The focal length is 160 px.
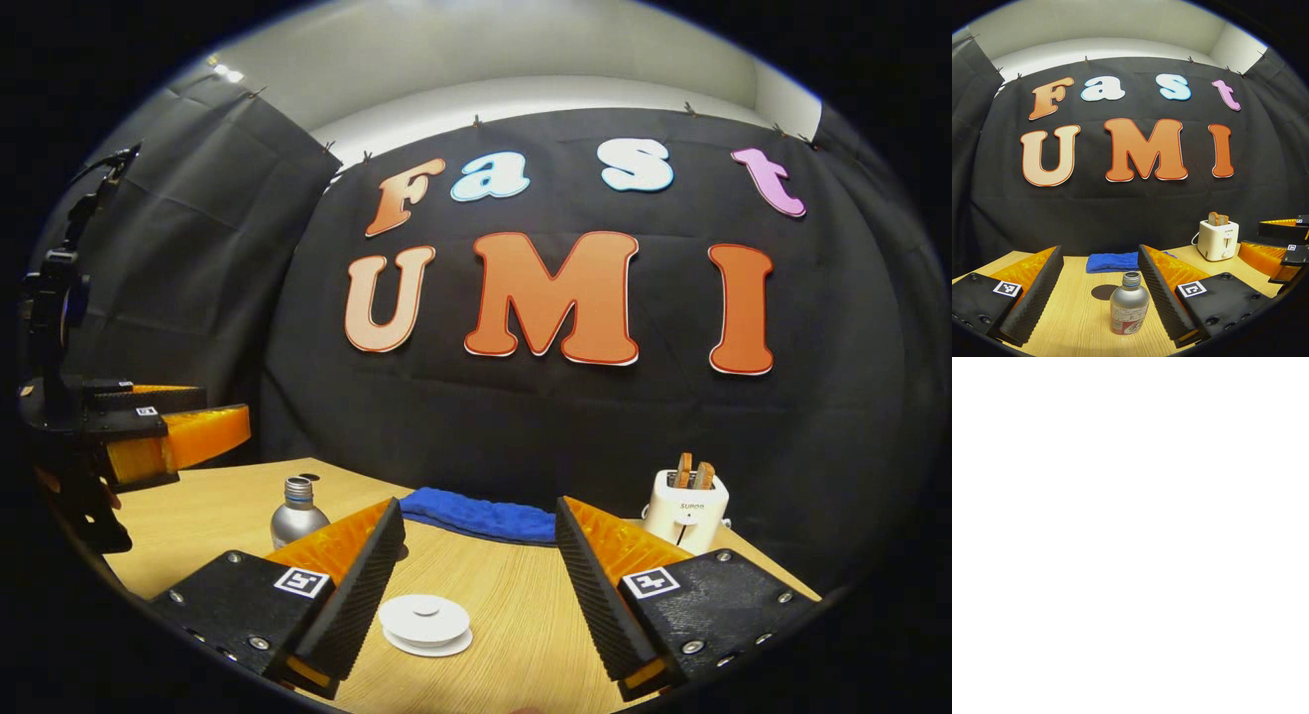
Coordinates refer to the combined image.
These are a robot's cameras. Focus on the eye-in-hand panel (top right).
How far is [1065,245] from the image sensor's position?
0.592m

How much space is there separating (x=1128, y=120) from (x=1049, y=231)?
25.80 inches

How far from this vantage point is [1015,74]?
75.2cm

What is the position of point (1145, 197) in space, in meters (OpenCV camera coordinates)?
(0.061, 0.089, 0.639)

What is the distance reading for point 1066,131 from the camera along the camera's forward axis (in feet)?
2.110

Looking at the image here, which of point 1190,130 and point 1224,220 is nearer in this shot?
point 1224,220

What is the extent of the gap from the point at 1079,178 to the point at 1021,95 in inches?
28.77

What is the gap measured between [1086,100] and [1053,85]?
28.5 centimetres

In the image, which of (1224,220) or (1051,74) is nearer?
(1224,220)

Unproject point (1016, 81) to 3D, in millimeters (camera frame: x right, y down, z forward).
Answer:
(-734, -792, 686)

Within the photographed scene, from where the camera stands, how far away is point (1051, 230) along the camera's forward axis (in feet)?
1.928

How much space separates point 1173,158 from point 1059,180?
0.495 m

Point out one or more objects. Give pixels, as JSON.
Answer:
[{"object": "silver metal bottle", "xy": [1128, 311]}]

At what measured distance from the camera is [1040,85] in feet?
2.308

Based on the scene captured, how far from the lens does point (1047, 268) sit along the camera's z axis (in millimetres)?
87

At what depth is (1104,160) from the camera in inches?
24.92

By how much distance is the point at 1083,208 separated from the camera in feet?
1.998
